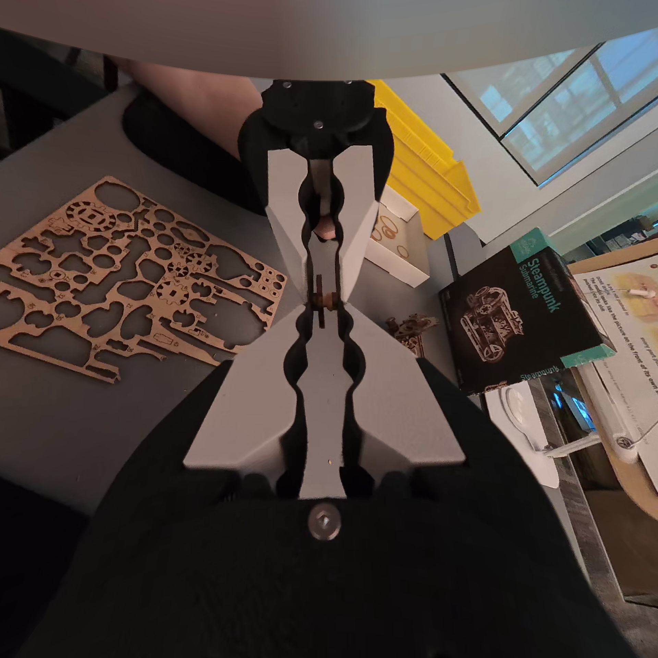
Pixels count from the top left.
1. The yellow plastic bin near <427, 171> and the partly built dark wooden model near <409, 329>: which is further from the camera?
yellow plastic bin
2. Farther one, pixel <231, 109> or pixel <653, 632>?
pixel <653, 632>
3. Is pixel <240, 550> in front of pixel <78, 250>, as seen from the camera? Answer yes or no.
Yes
4. Is pixel <648, 125> or is pixel <160, 474> the farther one from the camera?
pixel <648, 125>
5. Estimate how far from the lens pixel <639, 488> is. Give it in centimeters.
27.2
6. Between the partly built dark wooden model near <409, 329> and pixel <639, 488>, how far is it? Give it in centimeters.
26.8
